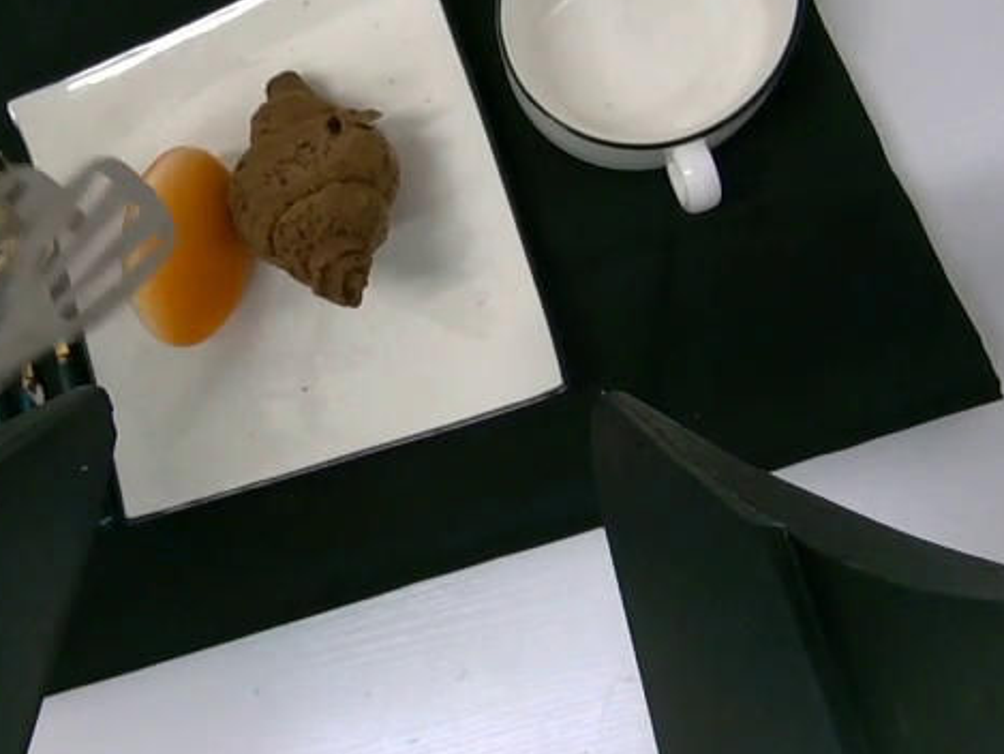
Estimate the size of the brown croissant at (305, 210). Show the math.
True size: about 7.2 cm
Edge pixels: (283, 271), (346, 105)
Size in the image = sqrt((346 - 283)^2 + (271 - 105)^2) = 178 px
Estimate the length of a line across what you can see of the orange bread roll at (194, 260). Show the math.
True size: about 8.3 cm
Edge pixels: (188, 345), (204, 150)
Size in the image = sqrt((204 - 188)^2 + (345 - 150)^2) = 196 px
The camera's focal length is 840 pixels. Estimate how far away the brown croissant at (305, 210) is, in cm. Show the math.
Depth = focal length * true size / size in the image = 840 * 7.2 / 178 = 34.0 cm
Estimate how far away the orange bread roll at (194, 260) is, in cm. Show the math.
Depth = focal length * true size / size in the image = 840 * 8.3 / 196 = 35.6 cm
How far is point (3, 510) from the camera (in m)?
0.110
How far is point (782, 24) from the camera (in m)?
0.292
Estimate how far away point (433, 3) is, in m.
0.356
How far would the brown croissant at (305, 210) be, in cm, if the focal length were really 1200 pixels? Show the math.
Depth = focal length * true size / size in the image = 1200 * 7.2 / 178 = 48.5 cm
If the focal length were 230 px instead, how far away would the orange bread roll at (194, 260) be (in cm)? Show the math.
Depth = focal length * true size / size in the image = 230 * 8.3 / 196 = 9.7 cm
